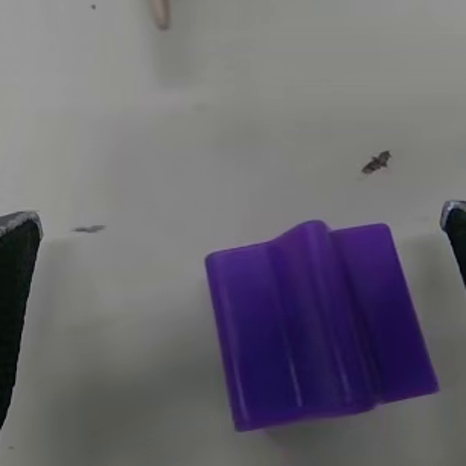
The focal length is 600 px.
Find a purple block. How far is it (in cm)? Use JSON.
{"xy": [319, 320], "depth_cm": 8.6}
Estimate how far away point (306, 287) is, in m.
0.09
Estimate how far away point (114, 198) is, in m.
0.12
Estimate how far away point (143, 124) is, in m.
0.12
